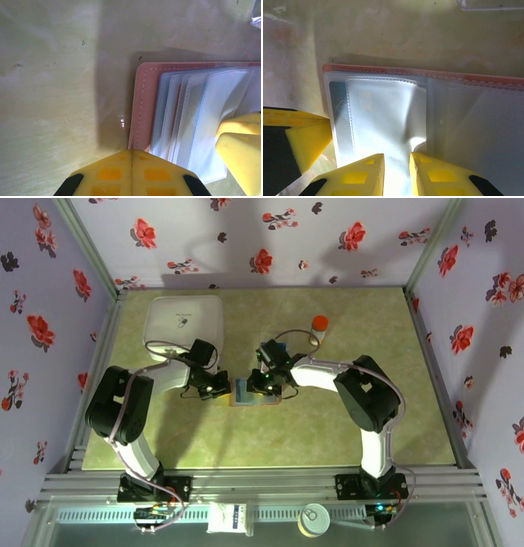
Quick one: depth of the holder located at (143, 106)?
Answer:
8.5 centimetres
Find out if point (58, 73) is farther than 15 centimetres from the camera
Answer:
no
How far from the camera would you say point (62, 152) is?
Answer:
7.5 centimetres
From the camera, how far is point (39, 138)?
Answer:
6.8 centimetres
